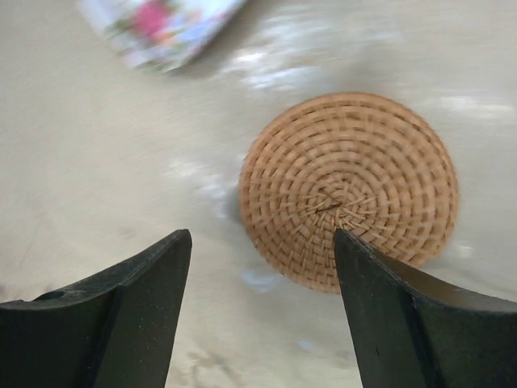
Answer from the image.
Input: The round woven coaster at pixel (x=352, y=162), the flowered tray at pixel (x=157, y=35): which is nearer to the fingertips?
Output: round woven coaster
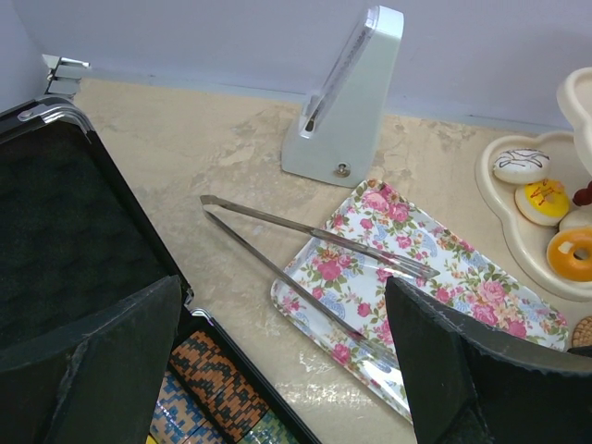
Input: The floral tray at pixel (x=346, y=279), the black case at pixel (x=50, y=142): which is nearer to the fingertips?
Output: black case
